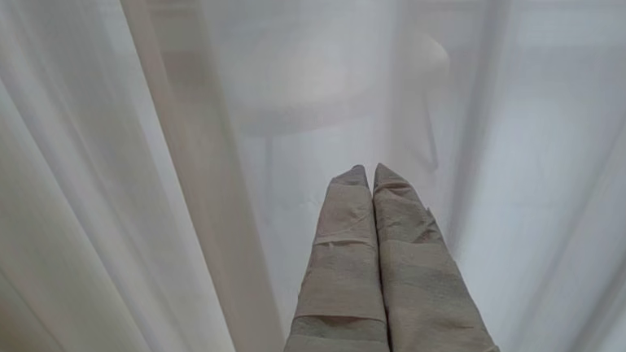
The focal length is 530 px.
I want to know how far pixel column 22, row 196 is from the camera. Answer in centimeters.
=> Looks like 48.2 cm.
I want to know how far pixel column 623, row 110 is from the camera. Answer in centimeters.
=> Looks like 46.2 cm.
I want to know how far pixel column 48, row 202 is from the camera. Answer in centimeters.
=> Looks like 49.7 cm.
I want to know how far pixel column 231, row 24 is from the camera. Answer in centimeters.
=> Looks like 41.9 cm.
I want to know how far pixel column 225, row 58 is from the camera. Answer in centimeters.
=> Looks like 43.7 cm.
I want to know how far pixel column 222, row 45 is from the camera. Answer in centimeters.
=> Looks like 43.0 cm.
